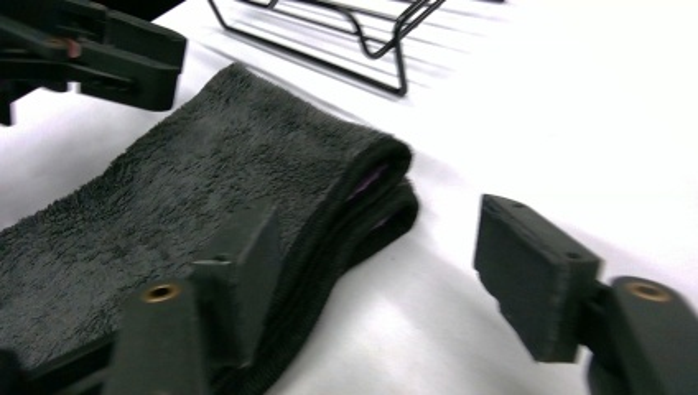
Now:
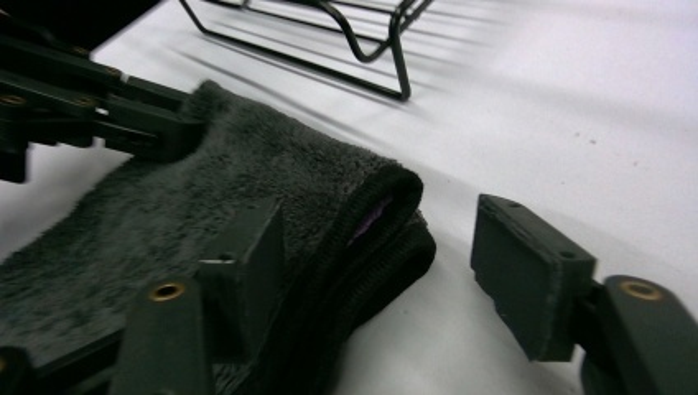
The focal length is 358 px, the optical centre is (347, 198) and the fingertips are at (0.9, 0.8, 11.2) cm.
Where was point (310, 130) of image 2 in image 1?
[321, 113]
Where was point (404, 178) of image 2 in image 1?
[397, 147]
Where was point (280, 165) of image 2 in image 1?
[295, 139]
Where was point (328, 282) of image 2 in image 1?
[331, 227]
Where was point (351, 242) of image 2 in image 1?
[352, 197]
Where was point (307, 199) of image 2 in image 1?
[317, 165]
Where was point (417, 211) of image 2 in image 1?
[406, 176]
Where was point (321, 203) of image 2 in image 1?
[330, 167]
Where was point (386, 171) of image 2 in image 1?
[384, 141]
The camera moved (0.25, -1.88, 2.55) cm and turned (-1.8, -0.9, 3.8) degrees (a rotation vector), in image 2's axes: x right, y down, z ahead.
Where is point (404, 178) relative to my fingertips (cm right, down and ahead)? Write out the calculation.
In image 1: (397, 147)
Lens distortion: small
Without the rotation = (397, 147) rotated by (1.8, 0.9, -3.8) degrees = (399, 132)
Disparity in y = 132 − 178 = -46 px
Pixels from centre = 132 − 198 = -66 px
Depth = (focal length × move down − pixels from centre × move ahead) ÷ disparity = (358 × (-1.88) − (-66) × 2.55) ÷ (-46) = (-673.04 − (-168.3)) ÷ (-46) = -504.74 ÷ (-46) = 11.0 cm
Right of the camera = (x − centre x) × depth ÷ focal length = (404 − 347) × 11.0 ÷ 358 = 1.8 cm
Down from the camera = (y − centre y) × depth ÷ focal length = (178 − 198) × 11.0 ÷ 358 = -0.6 cm
Offset = (right, down, depth) − fingertips = (1.8, -0.6, 11.0) − (0.9, 0.8, 11.2) = (0.9, -1.4, -0.2) cm
Between the fingers? maybe
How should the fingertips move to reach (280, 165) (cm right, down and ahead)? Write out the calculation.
In image 1: (295, 139)
Lens distortion: small
Without the rotation = (295, 139) rotated by (1.8, 0.9, -3.8) degrees = (296, 131)
Disparity in y = 131 − 165 = -34 px
Pixels from centre = 131 − 198 = -67 px
Depth = (focal length × move down − pixels from centre × move ahead) ÷ disparity = (358 × (-1.88) − (-67) × 2.55) ÷ (-34) = (-673.04 − (-170.85)) ÷ (-34) = -502.19 ÷ (-34) = 14.8 cm
Right of the camera = (x − centre x) × depth ÷ focal length = (280 − 347) × 14.8 ÷ 358 = -2.8 cm
Down from the camera = (y − centre y) × depth ÷ focal length = (165 − 198) × 14.8 ÷ 358 = -1.4 cm
Offset = (right, down, depth) − fingertips = (-2.8, -1.4, 14.8) − (0.9, 0.8, 11.2) = (-3.7, -2.2, 3.6) cm
Between the fingers? no
